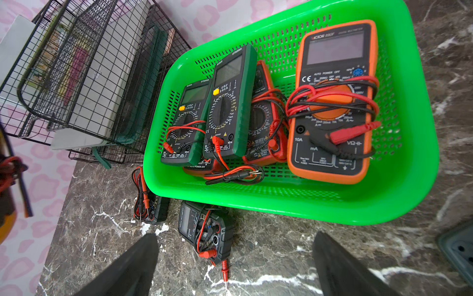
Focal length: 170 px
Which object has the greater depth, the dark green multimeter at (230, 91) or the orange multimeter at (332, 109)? the dark green multimeter
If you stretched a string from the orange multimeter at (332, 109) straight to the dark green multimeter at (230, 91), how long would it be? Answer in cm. 14.3 cm
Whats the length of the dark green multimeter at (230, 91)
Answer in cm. 16.5 cm
